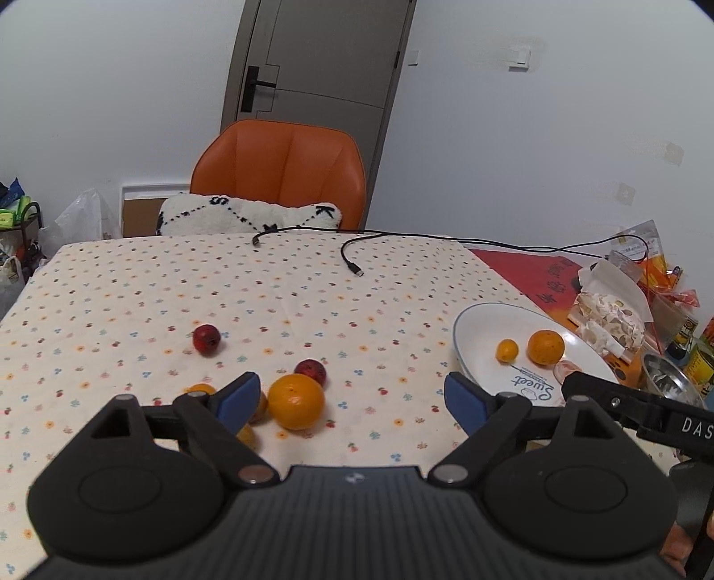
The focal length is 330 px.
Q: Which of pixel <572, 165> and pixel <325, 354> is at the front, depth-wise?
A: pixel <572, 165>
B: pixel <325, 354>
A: B
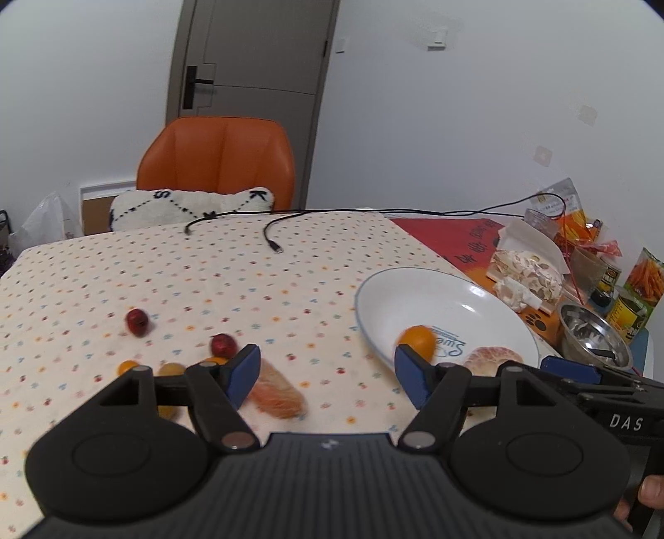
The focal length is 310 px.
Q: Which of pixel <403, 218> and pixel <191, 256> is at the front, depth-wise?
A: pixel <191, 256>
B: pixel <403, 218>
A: A
